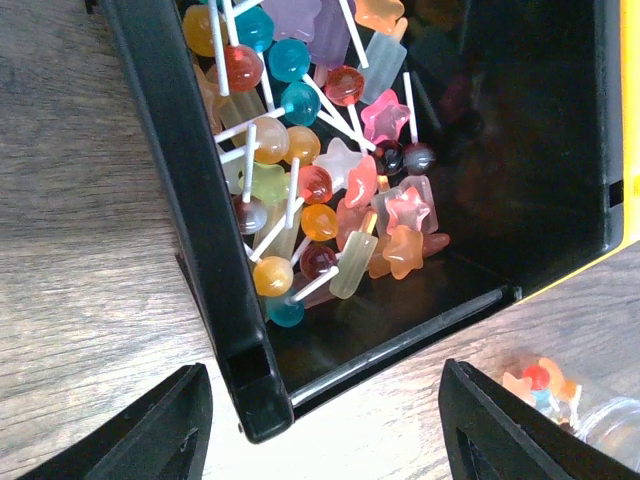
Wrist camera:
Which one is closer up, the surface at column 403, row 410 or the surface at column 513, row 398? surface at column 513, row 398
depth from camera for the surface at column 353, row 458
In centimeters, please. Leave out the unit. 19.1
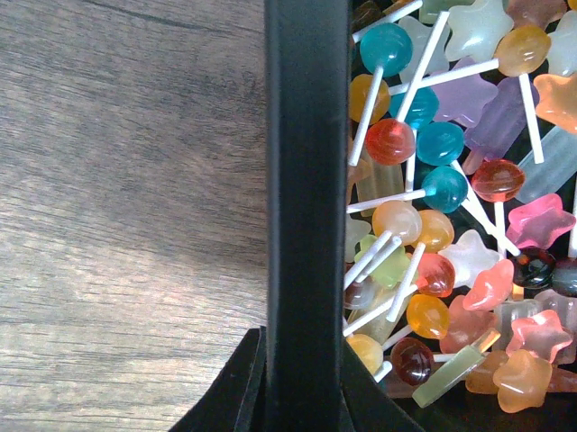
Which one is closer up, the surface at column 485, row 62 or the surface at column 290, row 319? surface at column 290, row 319
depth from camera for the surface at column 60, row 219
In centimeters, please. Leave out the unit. 11.8
